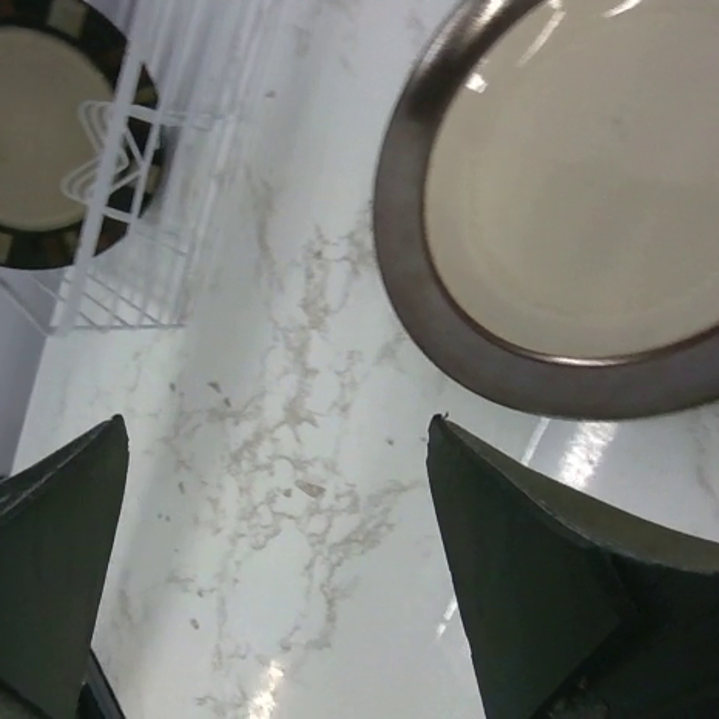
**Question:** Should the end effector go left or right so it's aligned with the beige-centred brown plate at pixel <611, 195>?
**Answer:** right

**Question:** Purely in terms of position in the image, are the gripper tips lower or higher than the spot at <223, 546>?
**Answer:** higher

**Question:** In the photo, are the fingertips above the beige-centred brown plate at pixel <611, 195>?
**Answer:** no

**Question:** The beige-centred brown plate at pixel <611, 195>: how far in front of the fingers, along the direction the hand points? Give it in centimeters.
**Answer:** about 14.4 centimeters

